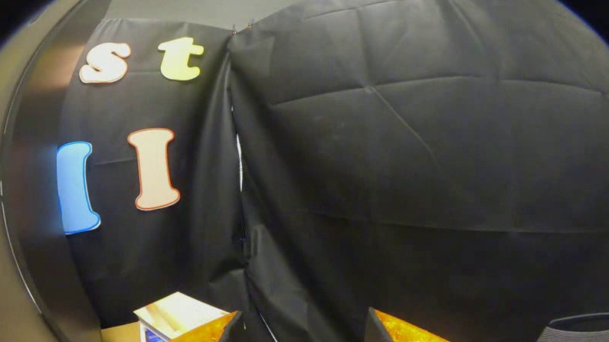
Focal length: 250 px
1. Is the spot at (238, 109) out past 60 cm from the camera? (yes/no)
yes
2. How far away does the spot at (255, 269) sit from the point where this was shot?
85.0 cm
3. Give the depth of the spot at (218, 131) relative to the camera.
93.1 cm
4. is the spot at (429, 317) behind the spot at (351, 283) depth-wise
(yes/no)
no
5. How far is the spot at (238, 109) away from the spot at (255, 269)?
71.4 cm
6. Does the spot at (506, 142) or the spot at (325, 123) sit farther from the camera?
the spot at (325, 123)
